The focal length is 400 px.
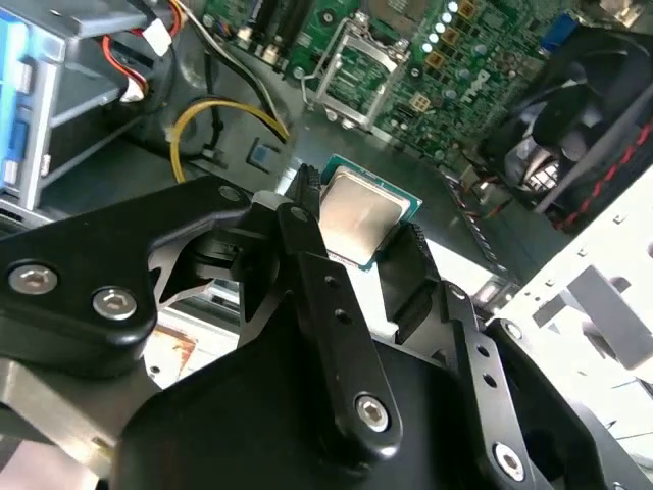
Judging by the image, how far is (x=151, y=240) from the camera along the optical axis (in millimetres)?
81

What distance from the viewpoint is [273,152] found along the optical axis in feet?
1.144

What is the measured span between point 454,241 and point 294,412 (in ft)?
0.627

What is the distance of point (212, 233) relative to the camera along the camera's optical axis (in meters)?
0.101

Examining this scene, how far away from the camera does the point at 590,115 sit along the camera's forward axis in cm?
20.6

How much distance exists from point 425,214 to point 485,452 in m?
0.189

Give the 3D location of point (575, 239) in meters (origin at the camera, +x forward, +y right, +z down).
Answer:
(0.197, 0.123, -0.002)

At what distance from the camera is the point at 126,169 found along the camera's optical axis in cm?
30.3

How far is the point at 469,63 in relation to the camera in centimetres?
30.0

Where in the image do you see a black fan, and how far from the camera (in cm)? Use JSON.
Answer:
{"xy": [570, 132], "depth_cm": 21.1}

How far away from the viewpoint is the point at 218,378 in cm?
6.5

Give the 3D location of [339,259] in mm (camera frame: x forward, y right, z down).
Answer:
(158, 5, 7)

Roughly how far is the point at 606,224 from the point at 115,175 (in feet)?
1.008

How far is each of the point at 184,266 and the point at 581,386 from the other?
0.582 m

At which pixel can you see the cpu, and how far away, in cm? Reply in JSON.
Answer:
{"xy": [359, 217], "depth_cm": 14.8}

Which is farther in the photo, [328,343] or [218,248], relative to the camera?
[218,248]

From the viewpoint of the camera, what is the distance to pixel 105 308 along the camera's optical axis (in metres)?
0.063

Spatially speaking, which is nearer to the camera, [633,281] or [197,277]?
[197,277]

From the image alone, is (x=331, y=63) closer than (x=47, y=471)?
Yes
